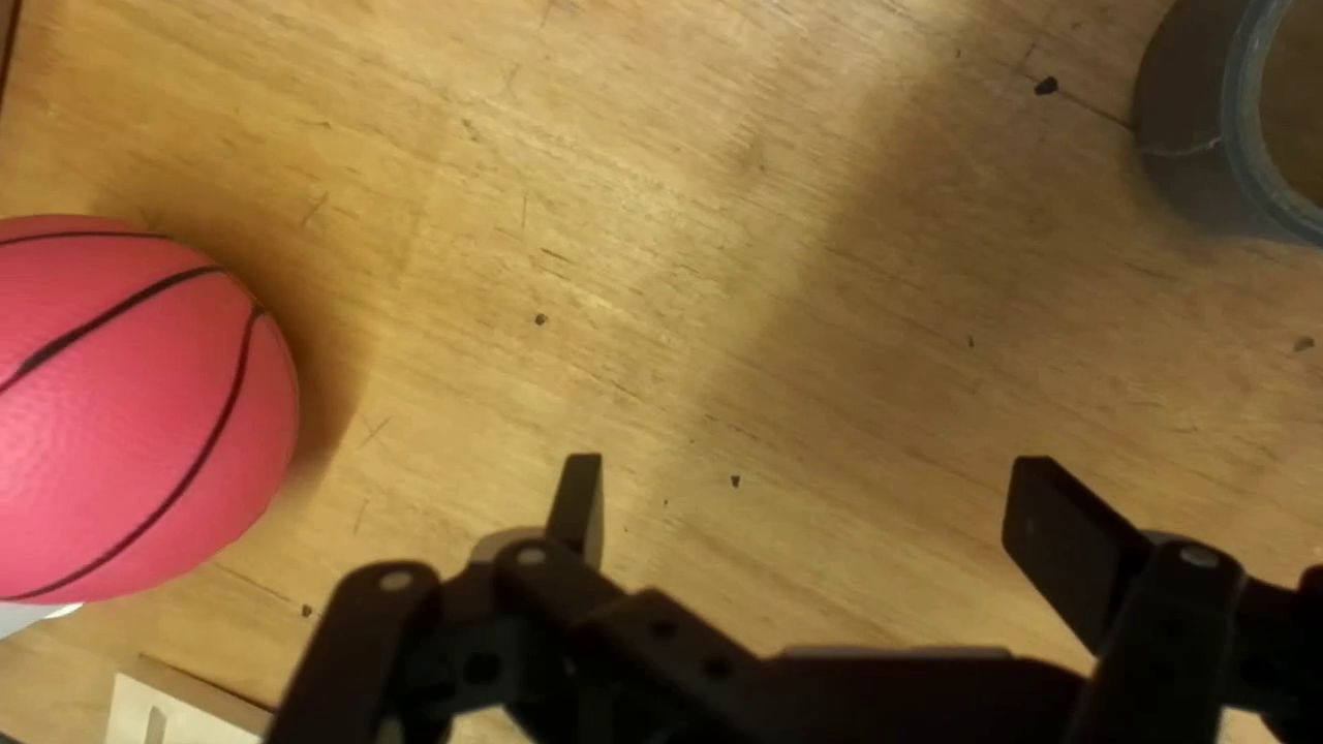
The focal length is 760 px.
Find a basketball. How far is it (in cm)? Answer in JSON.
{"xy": [134, 413], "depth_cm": 20.0}
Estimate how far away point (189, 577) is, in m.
0.328
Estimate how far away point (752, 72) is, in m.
0.241
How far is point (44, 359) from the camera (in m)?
0.187
